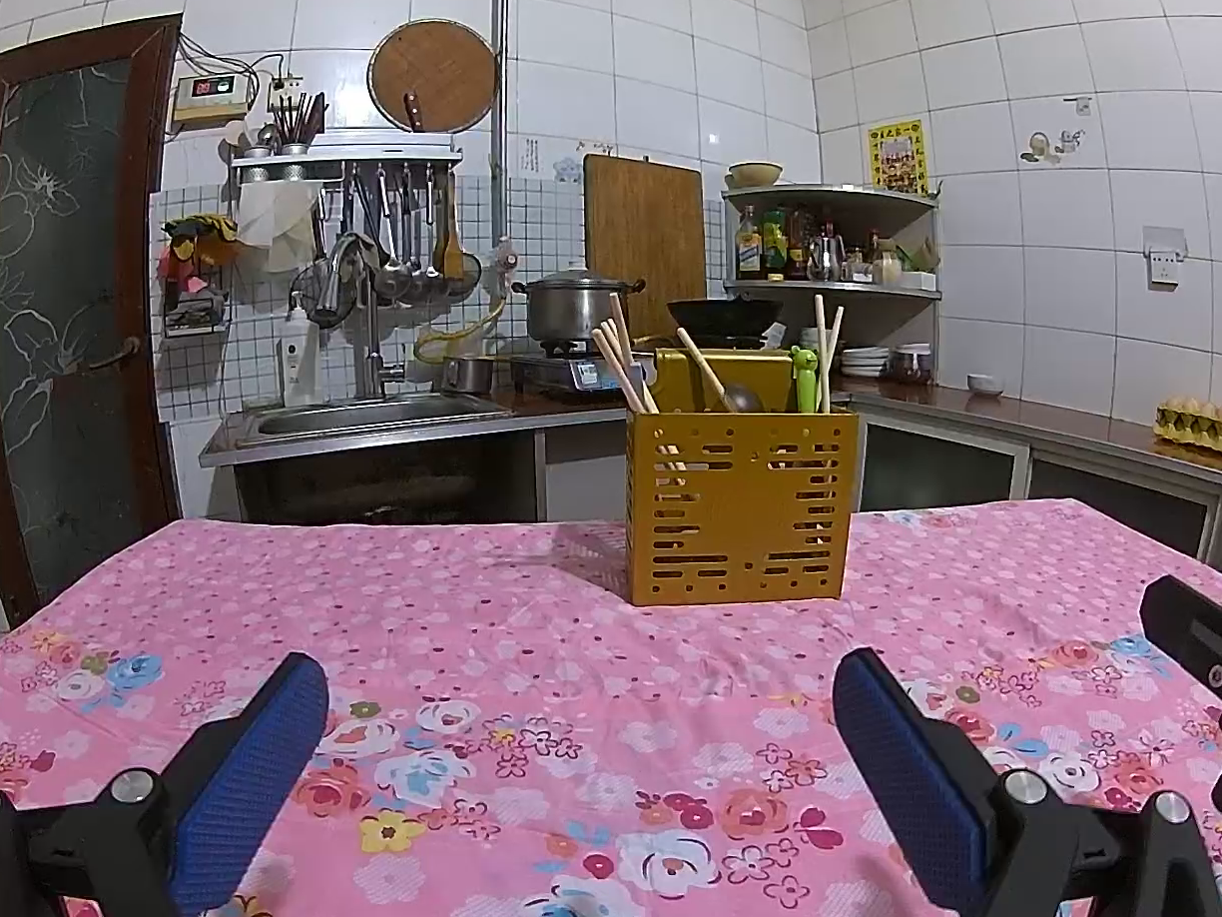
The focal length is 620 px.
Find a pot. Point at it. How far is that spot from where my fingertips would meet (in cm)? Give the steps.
Where the fingertips would meet: at (575, 646), depth: about 13.1 cm
Pot: at (578, 305), depth: about 138.4 cm
Forward = object depth - fingertip depth = 138.4 - 13.1 = 125.3 cm
Right of the fingertips: about 0.6 cm
Down from the fingertips: about -45.1 cm
Straight-line distance = sqrt(forward^2 + right^2 + down^2) = sqrt(125.3^2 + 0.6^2 + (-45.1)^2) = 133.2 cm
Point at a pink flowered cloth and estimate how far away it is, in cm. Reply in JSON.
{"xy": [478, 649], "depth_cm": 35.2}
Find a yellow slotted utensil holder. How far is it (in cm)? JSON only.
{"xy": [743, 506], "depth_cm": 39.6}
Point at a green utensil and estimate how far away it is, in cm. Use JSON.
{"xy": [805, 375], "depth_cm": 43.9}
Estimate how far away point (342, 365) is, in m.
1.51
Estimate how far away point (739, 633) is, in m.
0.36
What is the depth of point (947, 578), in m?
0.41
